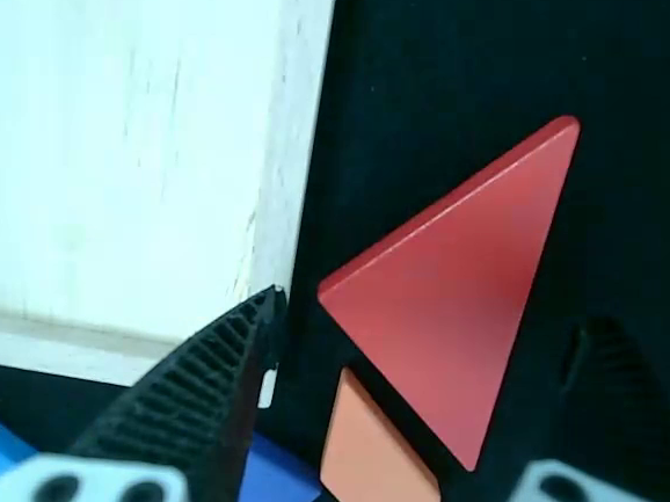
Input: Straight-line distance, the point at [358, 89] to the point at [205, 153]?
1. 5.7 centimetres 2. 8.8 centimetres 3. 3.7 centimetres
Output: 3.
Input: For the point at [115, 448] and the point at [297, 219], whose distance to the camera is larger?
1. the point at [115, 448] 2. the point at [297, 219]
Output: 2.
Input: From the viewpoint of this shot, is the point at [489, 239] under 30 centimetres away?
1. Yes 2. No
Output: 1.
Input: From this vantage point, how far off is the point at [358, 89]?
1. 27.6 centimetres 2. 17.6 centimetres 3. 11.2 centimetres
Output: 3.
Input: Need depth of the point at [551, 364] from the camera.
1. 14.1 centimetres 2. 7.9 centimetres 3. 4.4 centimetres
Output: 1.
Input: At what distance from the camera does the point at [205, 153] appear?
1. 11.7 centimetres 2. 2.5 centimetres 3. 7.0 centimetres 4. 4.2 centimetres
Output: 1.
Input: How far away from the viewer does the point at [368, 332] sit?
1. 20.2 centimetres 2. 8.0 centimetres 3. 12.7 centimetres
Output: 3.
